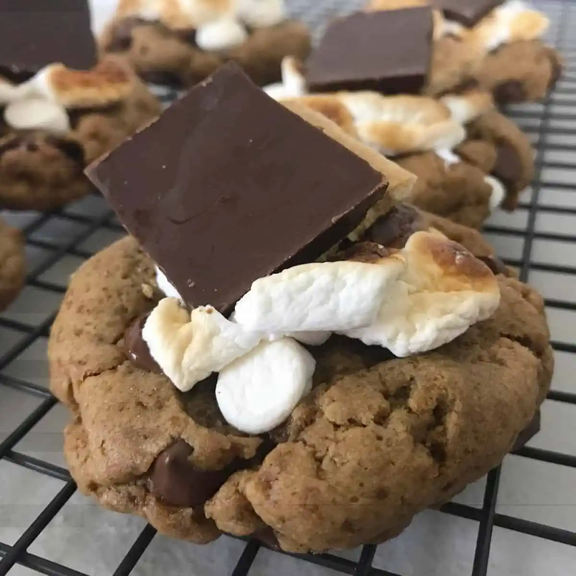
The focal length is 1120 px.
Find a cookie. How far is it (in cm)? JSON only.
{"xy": [318, 434], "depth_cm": 17.2}
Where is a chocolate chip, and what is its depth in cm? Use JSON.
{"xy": [192, 478], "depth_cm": 17.3}
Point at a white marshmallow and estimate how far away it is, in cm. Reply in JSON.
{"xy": [317, 297], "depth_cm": 17.2}
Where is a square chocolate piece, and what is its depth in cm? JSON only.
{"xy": [234, 188], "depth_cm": 18.6}
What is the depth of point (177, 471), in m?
0.172
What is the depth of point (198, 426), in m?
0.175
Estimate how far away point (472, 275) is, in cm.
18.4
